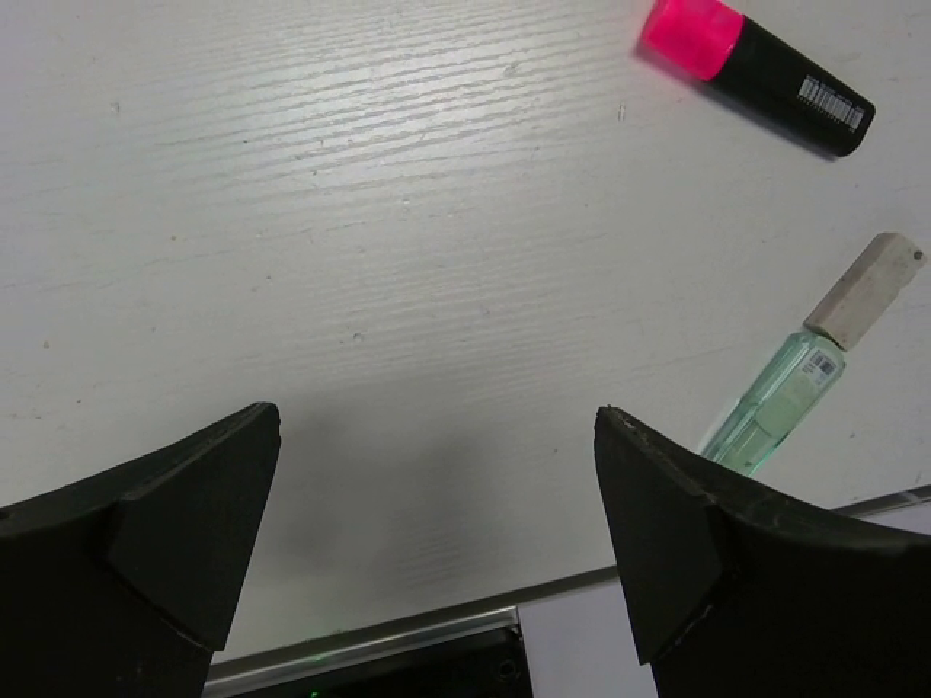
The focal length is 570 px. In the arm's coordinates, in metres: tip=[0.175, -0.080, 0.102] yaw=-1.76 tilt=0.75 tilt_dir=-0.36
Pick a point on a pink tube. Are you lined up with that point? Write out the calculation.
Pink tube: pixel (693, 32)
Going straight down, the gripper lands at: (409, 360)
Gap right in the image ≈ 0.108 m
Gap up in the image ≈ 0.128 m
Image right, in the arm's axes = (cos(yaw), sin(yaw)) = (cos(-1.76), sin(-1.76)) = (-0.188, -0.982)
Image up, in the arm's axes = (-sin(yaw), cos(yaw)) = (0.982, -0.188)
Move = gap right × image right + gap up × image up = 0.108 × (-0.188, -0.982) + 0.128 × (0.982, -0.188) = (0.105, -0.130) m
Goal = tip + move = (0.175, -0.080) + (0.105, -0.130) = (0.280, -0.210) m
Length of the move = √(0.105² + (-0.130)²) = 0.167 m
Lined up (within 0.02 m)? 0.167 ≥ 0.02, so no
